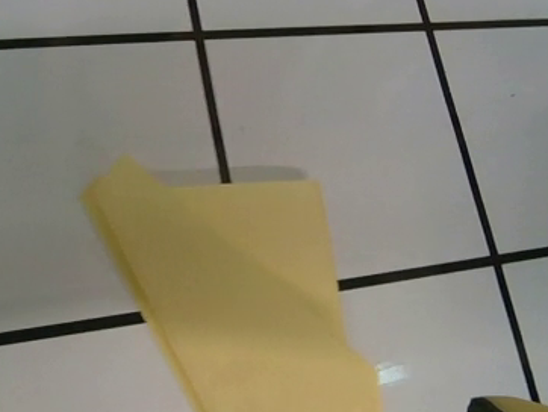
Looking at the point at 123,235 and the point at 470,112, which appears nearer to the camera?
the point at 123,235

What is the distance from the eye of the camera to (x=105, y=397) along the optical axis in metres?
0.18

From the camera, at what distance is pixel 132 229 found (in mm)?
196

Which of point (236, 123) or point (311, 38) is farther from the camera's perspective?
point (311, 38)

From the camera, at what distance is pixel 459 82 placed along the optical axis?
0.841 feet

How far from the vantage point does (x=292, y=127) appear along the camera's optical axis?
0.740 feet

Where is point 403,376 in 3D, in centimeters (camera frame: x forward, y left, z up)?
(21.3, -4.4, -5.9)

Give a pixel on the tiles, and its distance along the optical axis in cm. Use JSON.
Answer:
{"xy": [56, 156], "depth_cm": 19.4}

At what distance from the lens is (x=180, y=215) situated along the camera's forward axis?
20.2 cm

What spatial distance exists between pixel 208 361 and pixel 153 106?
90 millimetres

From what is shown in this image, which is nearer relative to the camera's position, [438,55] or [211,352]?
[211,352]

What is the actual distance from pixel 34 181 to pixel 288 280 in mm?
92

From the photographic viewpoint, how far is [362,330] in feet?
0.70

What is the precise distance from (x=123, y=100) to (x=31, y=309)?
0.256 feet

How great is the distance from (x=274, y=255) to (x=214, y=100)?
60mm

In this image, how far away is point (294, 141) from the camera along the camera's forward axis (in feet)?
0.74

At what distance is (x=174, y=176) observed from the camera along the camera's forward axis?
0.21m

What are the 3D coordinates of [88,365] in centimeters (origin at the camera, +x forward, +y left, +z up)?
(18.0, 5.7, -5.0)
